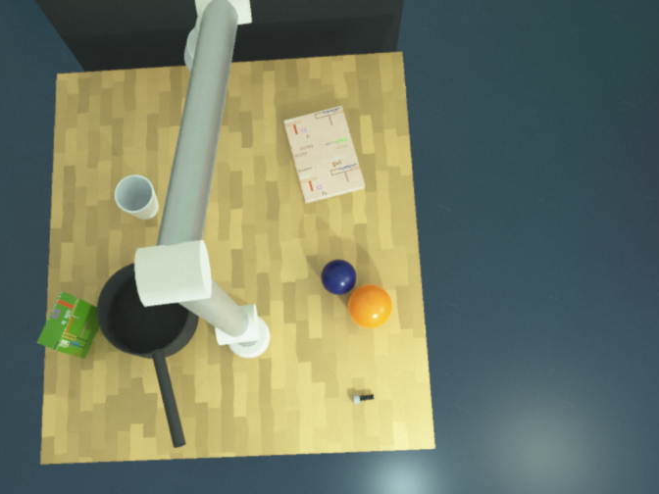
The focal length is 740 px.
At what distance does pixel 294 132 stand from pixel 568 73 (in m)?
1.13

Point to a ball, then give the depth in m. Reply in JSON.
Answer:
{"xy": [338, 276], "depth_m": 1.351}

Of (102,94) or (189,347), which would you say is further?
(102,94)

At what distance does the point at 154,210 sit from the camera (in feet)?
4.68

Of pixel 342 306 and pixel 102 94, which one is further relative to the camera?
pixel 102 94

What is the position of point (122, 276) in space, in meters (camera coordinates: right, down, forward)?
(-0.383, 0.055, 1.358)

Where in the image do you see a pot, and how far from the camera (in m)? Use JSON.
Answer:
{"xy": [146, 333], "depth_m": 1.393}

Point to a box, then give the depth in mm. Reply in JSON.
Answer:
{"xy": [71, 326], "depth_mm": 1268}

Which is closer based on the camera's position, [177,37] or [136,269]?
[136,269]

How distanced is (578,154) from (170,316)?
52.79 inches

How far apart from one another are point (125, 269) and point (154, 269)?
0.64m

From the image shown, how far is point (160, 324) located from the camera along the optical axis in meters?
1.40

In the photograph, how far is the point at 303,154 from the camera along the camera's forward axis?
4.800ft

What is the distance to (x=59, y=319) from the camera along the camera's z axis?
1.25m

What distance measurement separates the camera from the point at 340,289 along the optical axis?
4.459 feet

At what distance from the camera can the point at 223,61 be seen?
88.6cm

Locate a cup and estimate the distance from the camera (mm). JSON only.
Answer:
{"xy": [136, 197], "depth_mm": 1453}

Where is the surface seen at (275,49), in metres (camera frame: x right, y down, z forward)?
(-0.125, -0.454, 1.706)

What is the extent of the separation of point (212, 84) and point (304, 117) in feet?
2.07

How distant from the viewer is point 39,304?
2094mm

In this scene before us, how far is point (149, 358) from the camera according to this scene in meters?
1.36
